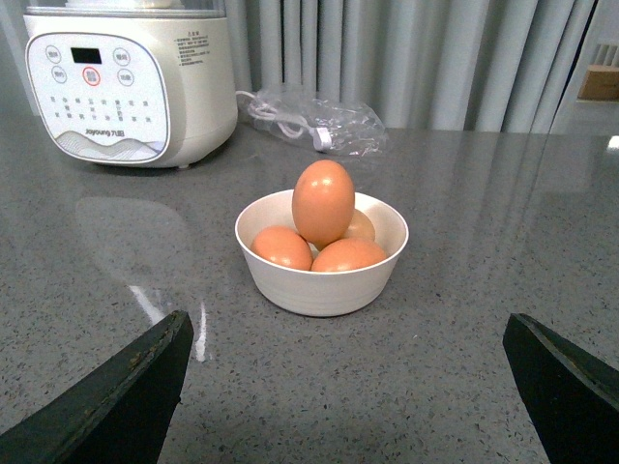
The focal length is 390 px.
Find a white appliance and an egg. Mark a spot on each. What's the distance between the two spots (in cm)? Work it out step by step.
White appliance: at (132, 77), depth ≈ 39.0 cm
Egg: at (276, 244), depth ≈ 25.9 cm
Difference across the image ≈ 23.1 cm
Depth difference = 39.0 − 25.9 = 13.1 cm
Straight-line distance = √(difference across the image² + depth difference²) = √(23.1² + 13.1²) = 26.6 cm
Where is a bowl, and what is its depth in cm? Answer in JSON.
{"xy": [304, 292], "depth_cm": 23.6}
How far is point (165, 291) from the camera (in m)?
0.279
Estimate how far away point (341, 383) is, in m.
0.212
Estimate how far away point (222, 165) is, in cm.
50.6
